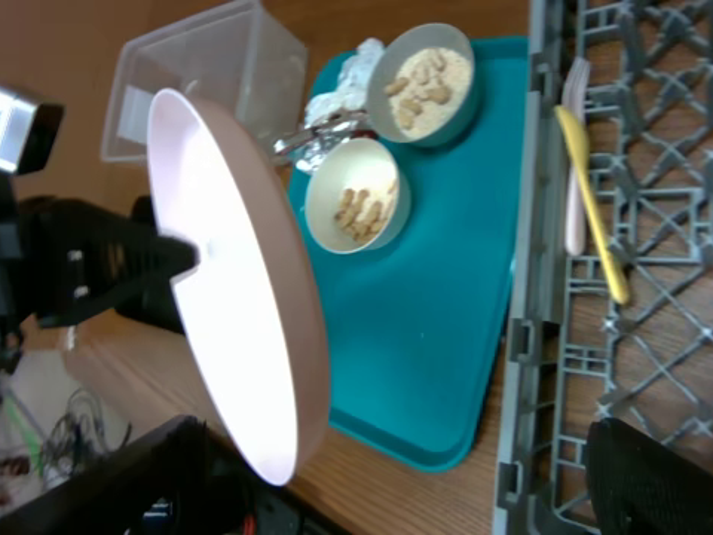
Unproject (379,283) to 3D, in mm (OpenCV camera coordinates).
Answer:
(26, 17, 511)

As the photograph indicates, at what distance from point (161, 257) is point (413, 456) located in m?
0.29

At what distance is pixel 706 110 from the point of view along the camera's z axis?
1.042 ft

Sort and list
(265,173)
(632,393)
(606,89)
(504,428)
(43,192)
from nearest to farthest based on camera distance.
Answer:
(265,173)
(504,428)
(632,393)
(606,89)
(43,192)

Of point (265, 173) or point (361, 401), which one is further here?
point (361, 401)

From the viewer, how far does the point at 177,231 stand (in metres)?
0.30

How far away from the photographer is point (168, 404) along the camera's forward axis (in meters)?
0.71

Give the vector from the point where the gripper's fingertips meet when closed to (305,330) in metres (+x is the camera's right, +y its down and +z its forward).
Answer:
(-0.025, -0.013, 0.074)

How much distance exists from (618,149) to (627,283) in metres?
0.11

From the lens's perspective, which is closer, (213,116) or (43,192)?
(213,116)

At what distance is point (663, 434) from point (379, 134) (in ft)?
1.26

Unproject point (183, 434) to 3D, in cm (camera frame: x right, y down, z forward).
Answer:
(-3.1, 3.0, 8.9)

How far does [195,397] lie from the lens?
0.68m

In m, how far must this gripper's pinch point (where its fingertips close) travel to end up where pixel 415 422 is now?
0.39

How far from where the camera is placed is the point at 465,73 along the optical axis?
0.47m

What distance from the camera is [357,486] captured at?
49.6 centimetres

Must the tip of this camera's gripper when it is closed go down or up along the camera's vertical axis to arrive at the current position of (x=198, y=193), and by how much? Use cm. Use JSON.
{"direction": "up", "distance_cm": 7.6}

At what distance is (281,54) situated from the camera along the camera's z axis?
23.09 inches

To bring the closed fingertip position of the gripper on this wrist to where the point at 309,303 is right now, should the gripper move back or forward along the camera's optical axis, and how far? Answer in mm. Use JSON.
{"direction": "forward", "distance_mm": 76}

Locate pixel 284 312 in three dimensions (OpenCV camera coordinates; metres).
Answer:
(-0.024, 0.015, 0.165)

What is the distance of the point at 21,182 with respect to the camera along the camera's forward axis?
32.77 inches

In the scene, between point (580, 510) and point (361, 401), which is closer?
point (580, 510)

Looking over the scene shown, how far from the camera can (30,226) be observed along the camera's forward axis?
26.0 cm

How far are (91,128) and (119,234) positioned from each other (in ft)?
2.42

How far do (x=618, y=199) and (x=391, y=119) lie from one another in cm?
24.4

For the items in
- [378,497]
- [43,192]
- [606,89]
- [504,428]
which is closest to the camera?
[504,428]

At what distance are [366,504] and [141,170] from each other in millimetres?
666
